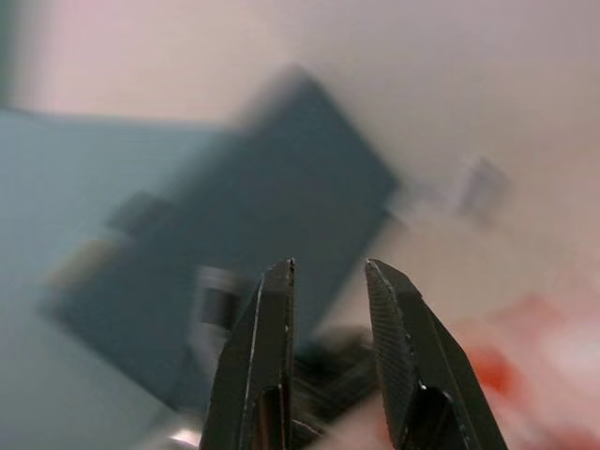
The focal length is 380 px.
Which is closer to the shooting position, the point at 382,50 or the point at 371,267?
the point at 371,267

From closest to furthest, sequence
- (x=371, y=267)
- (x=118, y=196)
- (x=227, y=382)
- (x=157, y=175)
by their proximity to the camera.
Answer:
(x=227, y=382) → (x=371, y=267) → (x=118, y=196) → (x=157, y=175)

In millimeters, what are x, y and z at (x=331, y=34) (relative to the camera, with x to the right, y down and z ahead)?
(78, -463, 942)

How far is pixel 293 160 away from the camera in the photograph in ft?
2.787

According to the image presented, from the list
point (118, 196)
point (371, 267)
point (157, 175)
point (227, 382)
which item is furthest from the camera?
point (157, 175)

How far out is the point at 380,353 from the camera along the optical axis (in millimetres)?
97

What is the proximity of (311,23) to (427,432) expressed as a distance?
101.1 centimetres

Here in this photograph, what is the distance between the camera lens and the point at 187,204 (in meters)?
0.913

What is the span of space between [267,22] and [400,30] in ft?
1.079

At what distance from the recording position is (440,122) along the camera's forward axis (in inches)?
39.47

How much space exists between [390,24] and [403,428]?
1.022m

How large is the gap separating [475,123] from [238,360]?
1.084m

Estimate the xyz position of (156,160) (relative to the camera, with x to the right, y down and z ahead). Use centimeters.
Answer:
(-39.7, -16.5, 104.9)

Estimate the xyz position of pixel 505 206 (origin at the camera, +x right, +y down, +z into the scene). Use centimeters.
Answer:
(55.5, -3.7, 102.0)

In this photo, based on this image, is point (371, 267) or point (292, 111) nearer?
point (371, 267)

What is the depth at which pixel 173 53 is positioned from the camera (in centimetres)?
88.3

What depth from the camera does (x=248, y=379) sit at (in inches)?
2.76

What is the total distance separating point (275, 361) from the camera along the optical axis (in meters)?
0.073

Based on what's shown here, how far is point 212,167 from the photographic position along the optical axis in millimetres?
945

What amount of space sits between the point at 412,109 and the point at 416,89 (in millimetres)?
49

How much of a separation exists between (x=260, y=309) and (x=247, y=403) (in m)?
0.022

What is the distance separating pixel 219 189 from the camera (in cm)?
93.9

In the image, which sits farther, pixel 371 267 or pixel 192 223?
pixel 192 223
